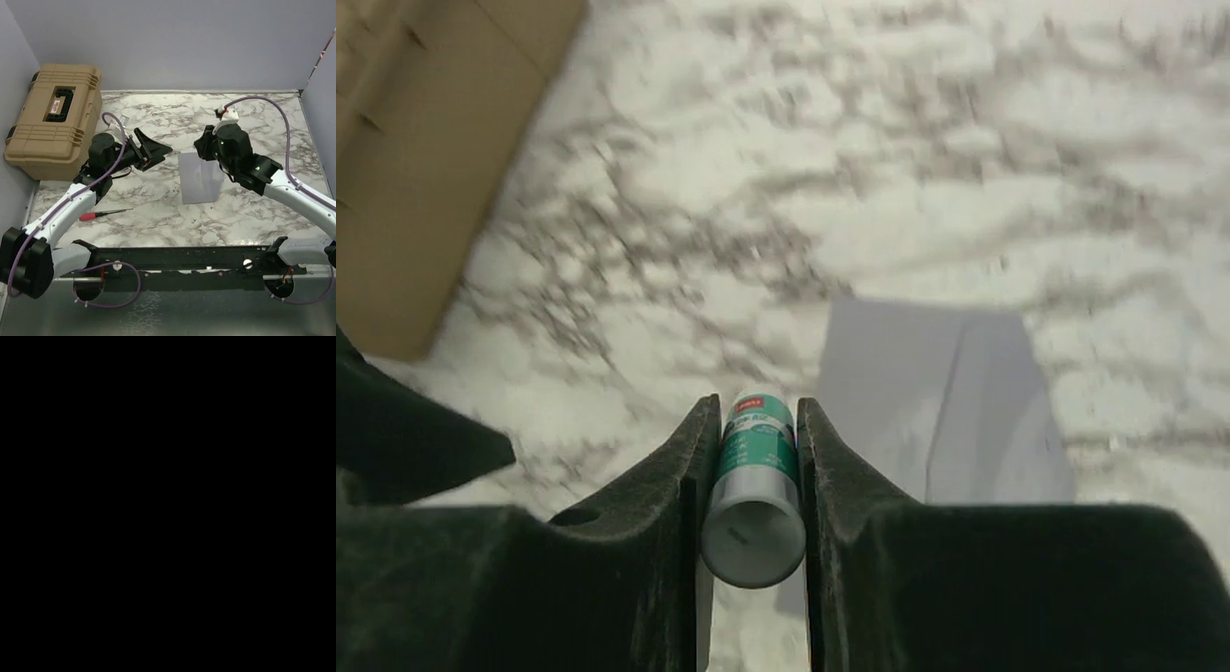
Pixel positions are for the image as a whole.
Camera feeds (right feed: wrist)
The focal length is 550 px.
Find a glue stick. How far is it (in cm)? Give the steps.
Position in the image: (750, 504)
Endpoints: (712, 490), (801, 490)
Span in the image = 801 - 712 = 89 px
Physical span ≈ 1.7 cm
Distance = focal length · physical span / span in the image = 550 · 1.7 / 89 = 10.5 cm
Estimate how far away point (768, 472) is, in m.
0.107
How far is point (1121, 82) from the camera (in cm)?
39.3
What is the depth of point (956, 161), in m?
0.411
